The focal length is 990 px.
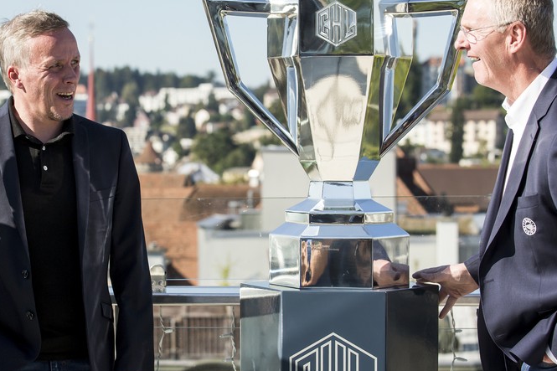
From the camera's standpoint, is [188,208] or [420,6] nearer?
[420,6]

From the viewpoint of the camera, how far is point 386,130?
2.63 meters

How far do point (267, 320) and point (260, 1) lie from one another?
846 millimetres

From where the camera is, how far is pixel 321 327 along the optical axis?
8.39 ft

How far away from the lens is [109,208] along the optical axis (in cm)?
274

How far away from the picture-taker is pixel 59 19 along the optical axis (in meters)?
2.75

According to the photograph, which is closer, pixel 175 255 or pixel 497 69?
pixel 497 69

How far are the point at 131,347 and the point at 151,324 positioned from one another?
96 mm

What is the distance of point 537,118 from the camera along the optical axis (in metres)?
2.39

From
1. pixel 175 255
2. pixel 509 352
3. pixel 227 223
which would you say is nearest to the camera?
pixel 509 352

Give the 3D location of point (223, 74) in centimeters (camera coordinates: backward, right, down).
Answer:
(-264, -15, -30)

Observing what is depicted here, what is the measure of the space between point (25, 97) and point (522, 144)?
52.9 inches

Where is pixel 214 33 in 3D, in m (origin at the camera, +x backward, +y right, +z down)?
(-2.66, -0.17, -0.41)

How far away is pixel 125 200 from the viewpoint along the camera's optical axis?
2791 millimetres

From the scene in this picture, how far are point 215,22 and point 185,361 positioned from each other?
1.28 metres

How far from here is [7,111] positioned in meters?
2.75

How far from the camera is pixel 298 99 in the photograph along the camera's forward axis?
2.60 metres

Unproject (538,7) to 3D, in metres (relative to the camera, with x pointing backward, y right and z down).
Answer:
(-2.39, 0.62, -0.43)

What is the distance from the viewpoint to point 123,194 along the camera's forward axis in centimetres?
279

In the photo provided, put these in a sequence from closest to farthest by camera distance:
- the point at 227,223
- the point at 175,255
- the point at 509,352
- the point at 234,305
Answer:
1. the point at 509,352
2. the point at 234,305
3. the point at 227,223
4. the point at 175,255

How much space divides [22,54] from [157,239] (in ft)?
122

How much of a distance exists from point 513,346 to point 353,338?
0.40m

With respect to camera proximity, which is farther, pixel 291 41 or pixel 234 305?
pixel 234 305
